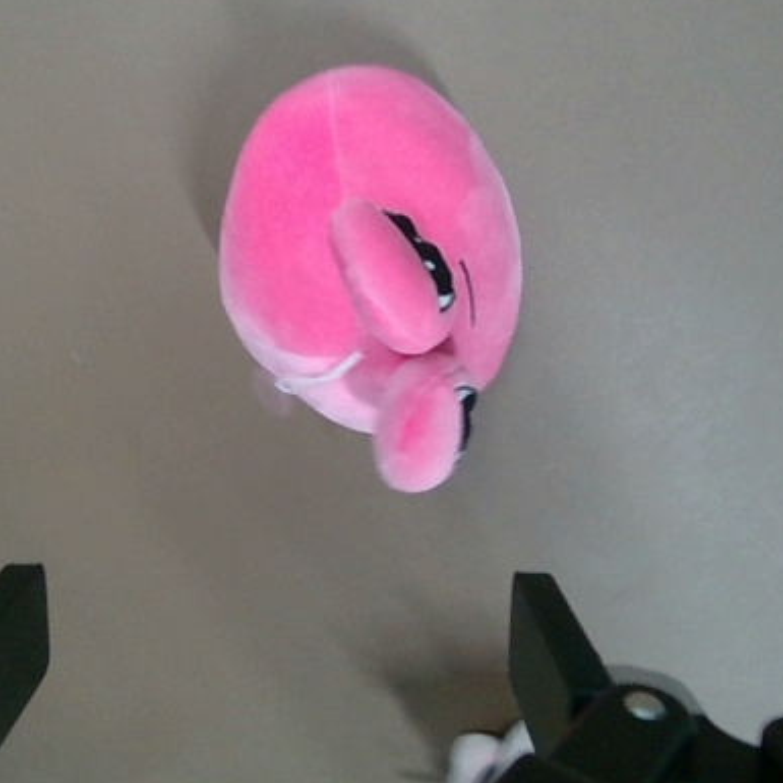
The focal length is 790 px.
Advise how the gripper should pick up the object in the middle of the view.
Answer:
Close the jaws gently around its soft rounded body and lift slowly, without pulling on the floppy parts or the thin white tag.
To center the point at (365, 283) on the gripper's axis, what sideways and vertical motion is required? Answer in a sentence.
Answer:
Pointing the fingers straight at the point at (365, 283) calls for a shift of 2.3 cm to the right and 6.5 cm up.
Teleop check — nudging the hand 5 cm forward, would it still be short of the point at (365, 283)?
Answer:
Yep
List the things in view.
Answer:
Pink plush toy, black gripper jaws, partly hidden white object, plain grey-brown surface
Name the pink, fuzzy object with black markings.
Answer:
A plush toy
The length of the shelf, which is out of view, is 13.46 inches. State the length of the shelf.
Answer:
The shelf is 13.46 inches long.
